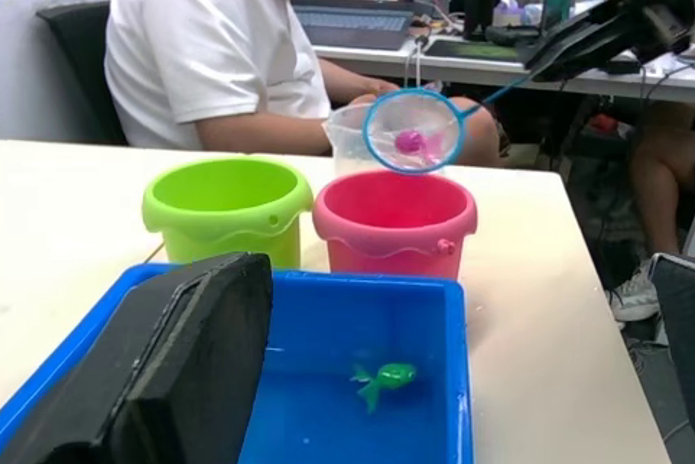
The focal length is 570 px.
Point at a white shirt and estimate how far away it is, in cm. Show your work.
Location: (207, 33)
Endpoints: (106, 63), (296, 17)
Apparent span = sqrt((296 - 106)^2 + (63 - 17)^2) = 195 px
Actual span: about 31.0 cm
Depth = focal length * actual span / apparent span = 570 * 31.0 / 195 = 90.6 cm
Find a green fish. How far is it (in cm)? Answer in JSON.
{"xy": [396, 376], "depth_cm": 34.0}
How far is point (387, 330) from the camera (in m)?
0.33
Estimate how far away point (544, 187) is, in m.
0.66
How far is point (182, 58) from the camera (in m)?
0.82
